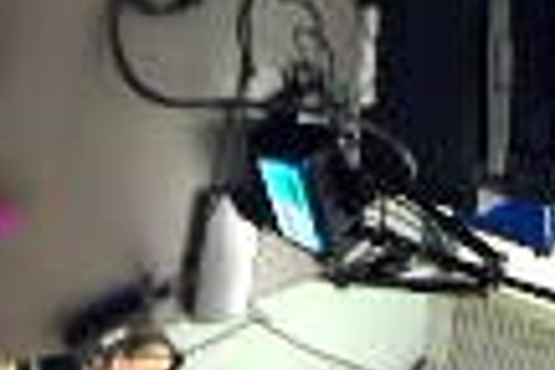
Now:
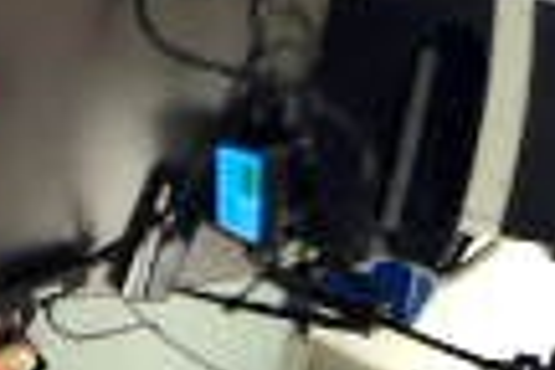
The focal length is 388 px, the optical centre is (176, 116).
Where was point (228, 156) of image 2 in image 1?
[270, 169]
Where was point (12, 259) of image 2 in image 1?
[83, 311]
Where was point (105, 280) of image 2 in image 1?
[176, 310]
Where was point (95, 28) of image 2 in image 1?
[87, 90]
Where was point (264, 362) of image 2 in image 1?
[410, 310]
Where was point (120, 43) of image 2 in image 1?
[119, 94]
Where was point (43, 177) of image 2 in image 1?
[84, 239]
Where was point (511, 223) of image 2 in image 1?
out of view
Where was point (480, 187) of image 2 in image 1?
out of view
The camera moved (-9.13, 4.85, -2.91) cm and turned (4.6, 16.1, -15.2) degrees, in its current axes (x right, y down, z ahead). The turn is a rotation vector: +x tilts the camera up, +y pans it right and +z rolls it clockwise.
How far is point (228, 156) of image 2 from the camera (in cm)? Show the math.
Match in image 1: (270, 169)
Lens distortion: small
Without the rotation = (270, 169) rotated by (-4.6, -16.1, 15.2) degrees = (140, 208)
Disparity in x = 140 − 228 = -88 px
Pixels from centre = 140 − 176 = -36 px
Depth = (focal length × move right − pixels from centre × move ahead) ÷ disparity = (388 × (-9.13) − (-36) × (-2.91)) ÷ (-88) = (-3542.44 − 104.76) ÷ (-88) = -3647.2 ÷ (-88) = 41.4 cm
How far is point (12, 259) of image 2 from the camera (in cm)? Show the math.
Match in image 1: (83, 311)
Lens distortion: too large to triangulate
Depth by eye ≈ 31.7 cm
